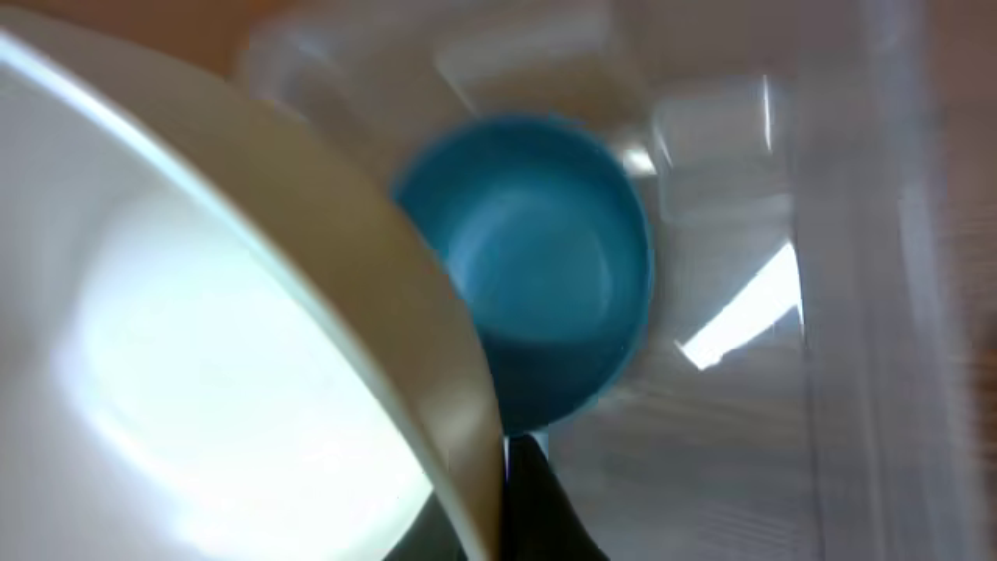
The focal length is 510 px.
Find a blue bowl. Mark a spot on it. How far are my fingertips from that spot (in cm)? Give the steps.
Where the fingertips would meet: at (492, 464), depth ≈ 9.5 cm
Blue bowl: at (521, 201), depth ≈ 30.7 cm
Forward = object depth - fingertip depth = 30.7 - 9.5 = 21.2 cm
Right of the fingertips ≈ 1.7 cm
Down from the fingertips ≈ -8.1 cm
Distance = √(forward² + right² + down²) = √(21.2² + 1.7² + (-8.1)²) = 22.8 cm
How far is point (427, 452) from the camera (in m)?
0.062
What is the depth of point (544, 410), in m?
0.276
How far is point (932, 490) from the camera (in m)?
0.227
